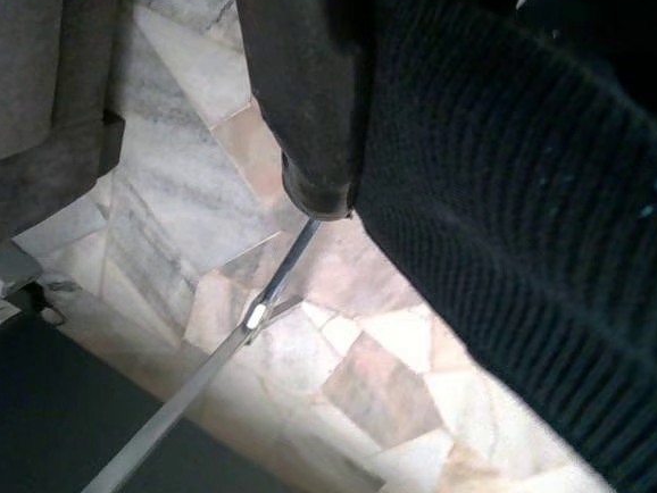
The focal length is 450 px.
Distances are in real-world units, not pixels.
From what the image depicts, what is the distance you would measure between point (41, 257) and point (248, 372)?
2.079 feet

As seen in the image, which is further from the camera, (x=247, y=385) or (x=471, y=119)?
(x=247, y=385)

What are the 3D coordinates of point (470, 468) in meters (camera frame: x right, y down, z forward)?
(0.312, 0.491, 0.991)

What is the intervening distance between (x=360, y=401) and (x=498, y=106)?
1.027 metres

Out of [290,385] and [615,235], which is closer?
[615,235]

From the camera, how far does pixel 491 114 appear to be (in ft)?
0.220

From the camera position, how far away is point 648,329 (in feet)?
0.235

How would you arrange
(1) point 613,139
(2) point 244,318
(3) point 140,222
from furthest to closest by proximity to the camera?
(3) point 140,222 → (2) point 244,318 → (1) point 613,139

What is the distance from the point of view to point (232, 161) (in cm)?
85.6

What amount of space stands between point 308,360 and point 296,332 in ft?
0.257

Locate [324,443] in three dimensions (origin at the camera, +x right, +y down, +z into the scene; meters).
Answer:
(-0.010, 0.494, 1.128)

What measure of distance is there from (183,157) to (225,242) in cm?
19.2

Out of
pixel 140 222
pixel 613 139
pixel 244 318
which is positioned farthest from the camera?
pixel 140 222

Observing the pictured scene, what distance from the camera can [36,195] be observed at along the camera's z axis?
76.9cm

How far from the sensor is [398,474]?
3.538 ft

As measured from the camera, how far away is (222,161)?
2.832 ft

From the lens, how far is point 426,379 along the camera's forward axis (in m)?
0.936

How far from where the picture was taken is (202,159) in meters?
0.875

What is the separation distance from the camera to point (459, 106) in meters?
0.070

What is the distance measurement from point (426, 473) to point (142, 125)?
38.74 inches

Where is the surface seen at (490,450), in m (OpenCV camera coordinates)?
(0.343, 0.432, 0.951)

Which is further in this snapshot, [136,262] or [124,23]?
[136,262]

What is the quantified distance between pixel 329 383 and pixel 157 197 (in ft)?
1.839
